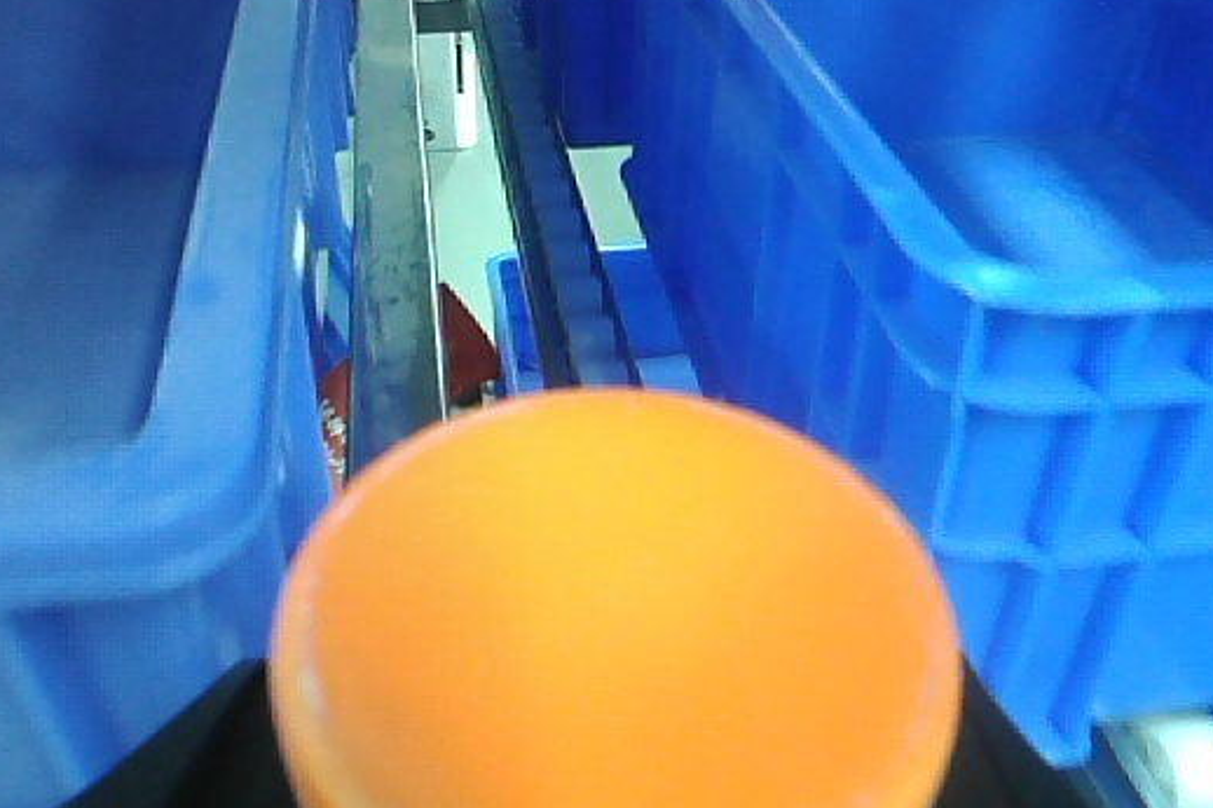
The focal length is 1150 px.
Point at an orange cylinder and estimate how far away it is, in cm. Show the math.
Pixel: (617, 642)
Edge pixels: (272, 701), (961, 701)
Span in the image = 961 − 272 = 689 px
True span ≈ 4.6 cm
Depth = focal length × true span / span in the image = 1150 × 4.6 / 689 = 7.7 cm
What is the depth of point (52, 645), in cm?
18.7
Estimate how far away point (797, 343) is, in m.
0.346
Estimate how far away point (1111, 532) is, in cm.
27.7
